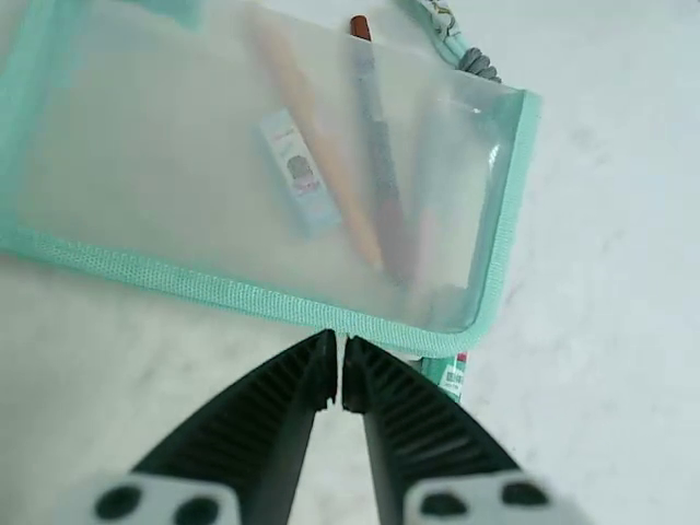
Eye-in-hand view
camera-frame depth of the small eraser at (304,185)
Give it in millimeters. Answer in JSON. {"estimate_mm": 234}
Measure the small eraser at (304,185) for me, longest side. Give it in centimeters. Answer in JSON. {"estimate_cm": 6.1}
